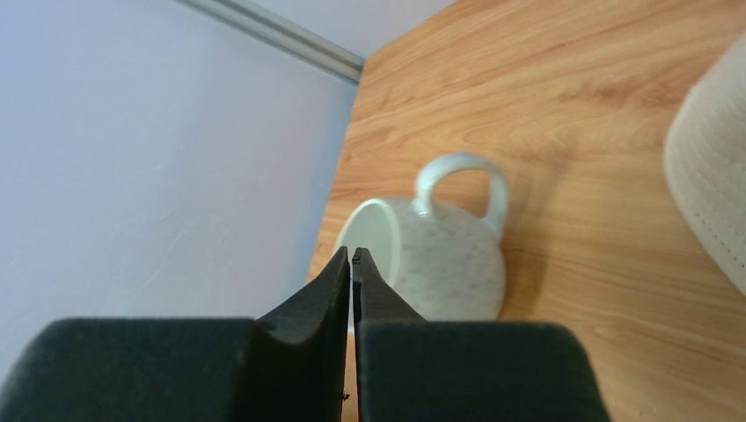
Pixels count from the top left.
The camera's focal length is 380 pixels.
How much more must the gripper move forward for its fingers to be level with the white mug @ (x=434, y=246) (cm)?
Answer: 2.8 centimeters.
Which direction, left or right, aligns the end effector with the white mug @ (x=434, y=246)?
A: right
B: left
Answer: A: right
how far left-right is the beige hat @ (x=705, y=142) relative to the hand
A: 14.1 centimeters left
B: 14.1 centimeters right
Answer: B: 14.1 centimeters right
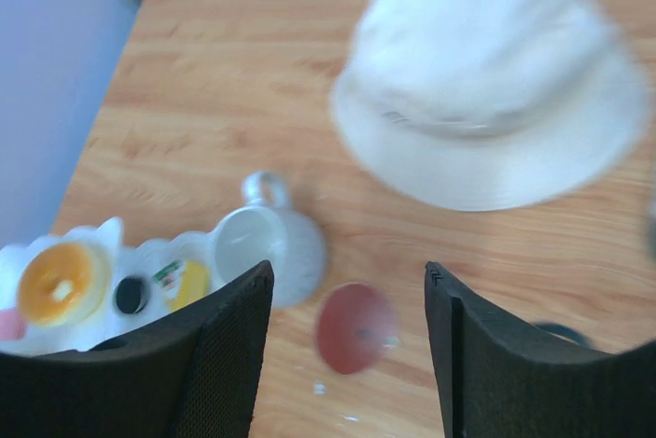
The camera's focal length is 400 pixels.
How much more must the gripper move forward for its fingers to be level with the white mug @ (x=264, y=232)?
A: 10.1 centimeters
B: 14.2 centimeters
Answer: B: 14.2 centimeters
Which direction, left or right, aligns the end effector with the round orange pastry @ (x=64, y=281)?
A: left
B: right
Answer: A: left
how far left-right is the white mug @ (x=264, y=232) relative to the hand
A: 8.6 centimeters left
B: 8.6 centimeters right
Answer: A: 8.6 centimeters left
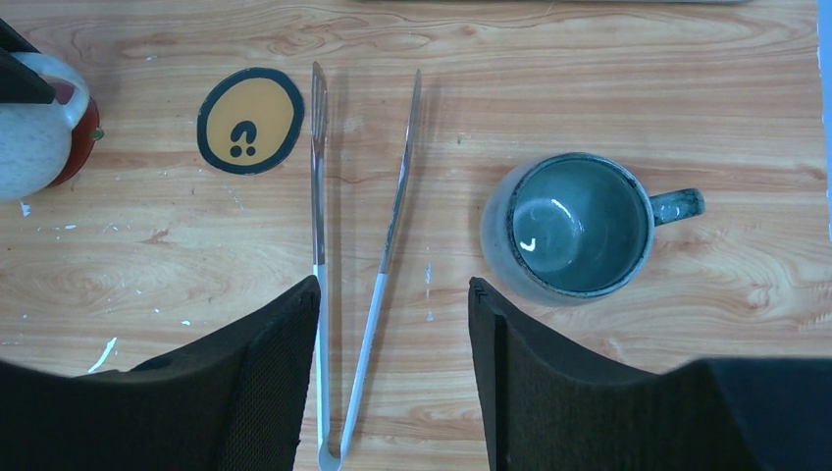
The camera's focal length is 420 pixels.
How much more must the gripper move forward for its fingers to be level with the handle @ (x=677, y=205)?
A: 16.1 centimeters
B: 8.4 centimeters
C: 31.0 centimeters
Answer: B: 8.4 centimeters
Which direction, left or right, aligns the end effector with the white mug @ (x=35, y=125)?
A: right
B: left
Answer: B: left
how far left-right is the handle @ (x=677, y=205) relative to the hand
A: 15.5 centimeters left
B: 15.5 centimeters right
Answer: B: 15.5 centimeters right
